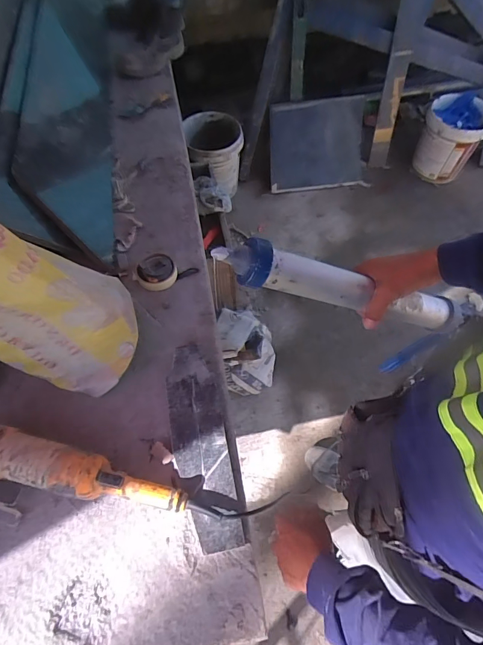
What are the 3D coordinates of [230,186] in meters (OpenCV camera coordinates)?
(-0.056, -0.679, 1.879)

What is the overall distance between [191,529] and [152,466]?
11.0 centimetres

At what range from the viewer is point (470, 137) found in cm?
173.4

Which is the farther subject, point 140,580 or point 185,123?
point 185,123

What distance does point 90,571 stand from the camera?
52.9 cm

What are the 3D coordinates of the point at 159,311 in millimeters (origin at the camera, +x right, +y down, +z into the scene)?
(-163, -22, 743)

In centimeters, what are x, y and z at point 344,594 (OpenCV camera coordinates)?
(11.6, 30.4, 42.1)

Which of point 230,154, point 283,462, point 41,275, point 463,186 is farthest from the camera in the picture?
point 463,186

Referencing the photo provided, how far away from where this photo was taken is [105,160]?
3.126 feet

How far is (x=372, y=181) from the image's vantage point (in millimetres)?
1957

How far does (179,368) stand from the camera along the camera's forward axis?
657 mm

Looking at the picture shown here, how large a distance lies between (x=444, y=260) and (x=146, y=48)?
1.200 m

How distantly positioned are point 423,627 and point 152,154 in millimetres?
1035

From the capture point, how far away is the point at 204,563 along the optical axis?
528 mm

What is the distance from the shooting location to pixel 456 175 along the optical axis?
1.944 m

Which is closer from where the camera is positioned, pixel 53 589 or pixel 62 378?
pixel 53 589

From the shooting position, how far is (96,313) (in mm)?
570

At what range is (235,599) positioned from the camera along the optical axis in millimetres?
509

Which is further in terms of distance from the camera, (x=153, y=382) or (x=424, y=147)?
(x=424, y=147)

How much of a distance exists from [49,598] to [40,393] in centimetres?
31.0

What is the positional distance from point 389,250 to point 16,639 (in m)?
1.821

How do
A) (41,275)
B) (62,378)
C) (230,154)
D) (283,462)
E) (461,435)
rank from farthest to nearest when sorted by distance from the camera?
1. (230,154)
2. (283,462)
3. (62,378)
4. (41,275)
5. (461,435)

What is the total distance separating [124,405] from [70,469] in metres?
0.140
